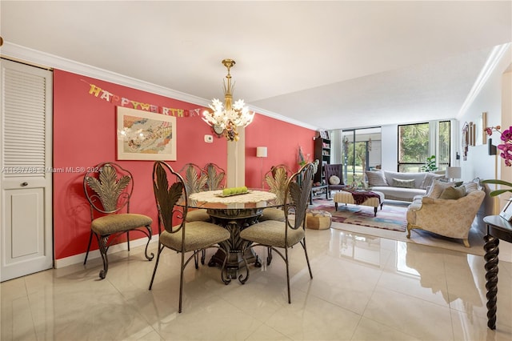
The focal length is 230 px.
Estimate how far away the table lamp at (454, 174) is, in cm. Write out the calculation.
Edge pixels: (445, 173), (461, 173)
Physical span: about 32.9 cm
Apparent span = 461 - 445 = 16 px
Depth = focal length * physical span / apparent span = 230 * 32.9 / 16 = 472.9 cm
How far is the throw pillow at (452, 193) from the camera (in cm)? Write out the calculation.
Edge pixels: (439, 195), (466, 194)
Physical span: about 36.3 cm
Apparent span = sqrt((466 - 439)^2 + (195 - 194)^2) = 27 px
Depth = focal length * physical span / apparent span = 230 * 36.3 / 27 = 309.2 cm
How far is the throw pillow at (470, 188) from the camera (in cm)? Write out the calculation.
Edge pixels: (465, 188), (479, 184)
Physical span: about 19.5 cm
Apparent span = sqrt((479 - 465)^2 + (188 - 184)^2) = 15 px
Depth = focal length * physical span / apparent span = 230 * 19.5 / 15 = 299.0 cm
